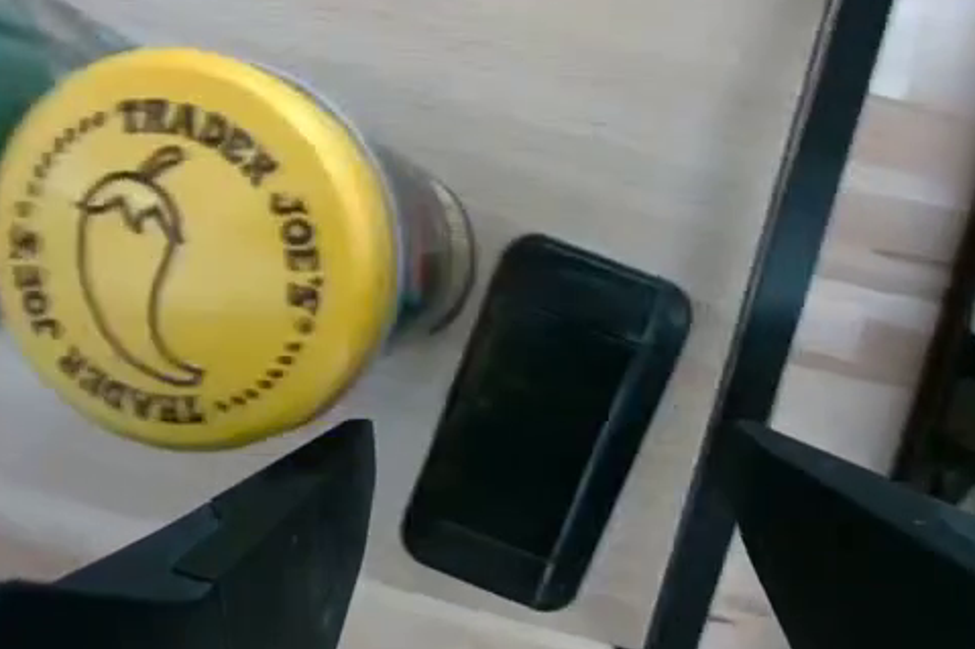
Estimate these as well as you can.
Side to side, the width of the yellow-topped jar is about 0.050 m.
